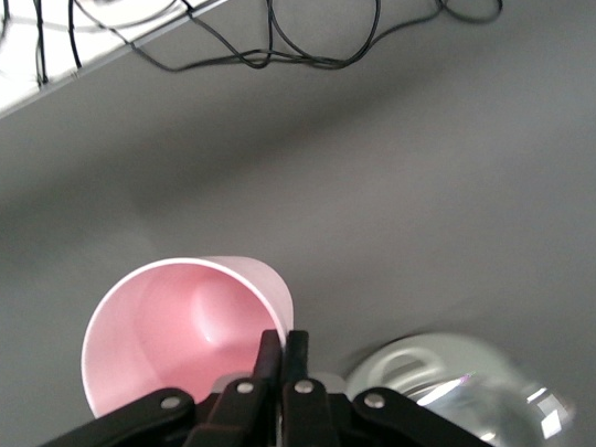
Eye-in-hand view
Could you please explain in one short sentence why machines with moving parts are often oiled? Oil reduces friction and wear between the moving parts.
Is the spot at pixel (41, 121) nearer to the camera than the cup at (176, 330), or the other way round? Of the cup at (176, 330) and the spot at pixel (41, 121), nearest the camera position is the cup at (176, 330).
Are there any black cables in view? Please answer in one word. Yes
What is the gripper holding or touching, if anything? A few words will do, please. Apparently the pink cup's rim
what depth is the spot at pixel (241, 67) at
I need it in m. The distance between the lens and the spot at pixel (241, 67) is 0.519 m.
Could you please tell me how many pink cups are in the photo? One pink cup
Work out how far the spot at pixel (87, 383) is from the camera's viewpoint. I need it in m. The distance from the camera to the spot at pixel (87, 383) comes out to 0.151 m.
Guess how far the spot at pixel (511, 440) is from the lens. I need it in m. The range from the camera to the spot at pixel (511, 440) is 0.461 m.
